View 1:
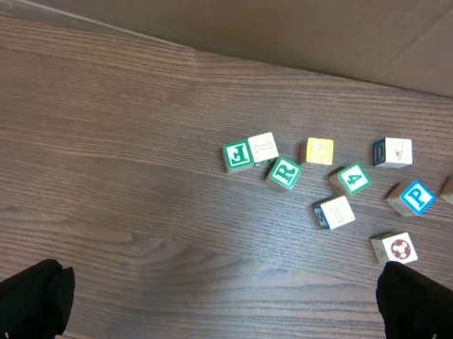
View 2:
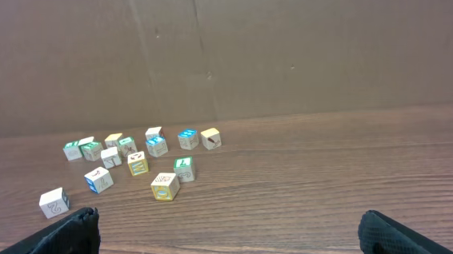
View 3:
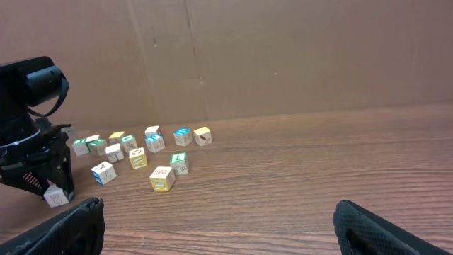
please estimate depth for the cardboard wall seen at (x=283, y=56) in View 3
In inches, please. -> 21.9
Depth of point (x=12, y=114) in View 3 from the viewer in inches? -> 13.4
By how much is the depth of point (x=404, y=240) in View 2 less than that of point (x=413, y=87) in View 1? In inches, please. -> 13.3
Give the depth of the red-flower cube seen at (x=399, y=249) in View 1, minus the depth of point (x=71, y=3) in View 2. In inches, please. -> -10.2
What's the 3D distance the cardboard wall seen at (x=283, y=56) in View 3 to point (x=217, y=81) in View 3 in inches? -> 6.9
